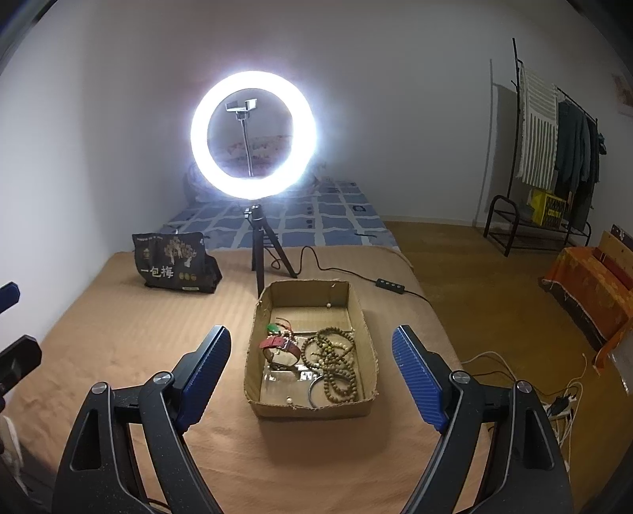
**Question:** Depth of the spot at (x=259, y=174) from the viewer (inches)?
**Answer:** 17.7 in

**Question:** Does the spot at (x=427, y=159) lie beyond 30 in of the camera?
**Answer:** Yep

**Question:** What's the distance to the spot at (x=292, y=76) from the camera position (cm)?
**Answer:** 127.4 cm

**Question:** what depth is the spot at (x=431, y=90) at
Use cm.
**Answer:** 127.7 cm

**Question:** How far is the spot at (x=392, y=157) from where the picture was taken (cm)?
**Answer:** 157.3 cm

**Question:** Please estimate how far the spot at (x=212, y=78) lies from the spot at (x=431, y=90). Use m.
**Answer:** 1.542 m

